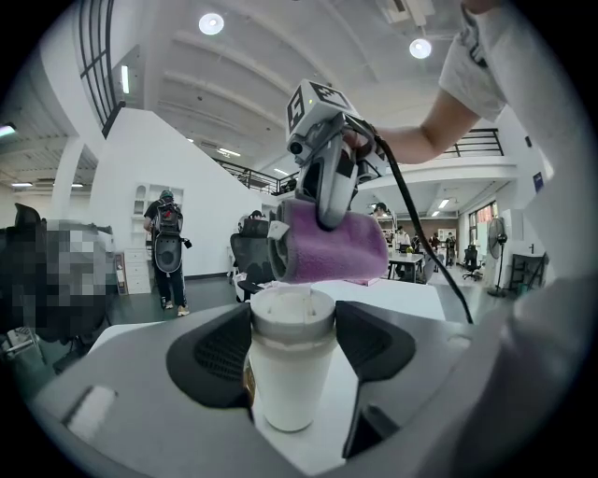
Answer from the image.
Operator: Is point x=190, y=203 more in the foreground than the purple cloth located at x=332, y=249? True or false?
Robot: false
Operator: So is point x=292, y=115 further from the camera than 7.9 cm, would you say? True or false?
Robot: true
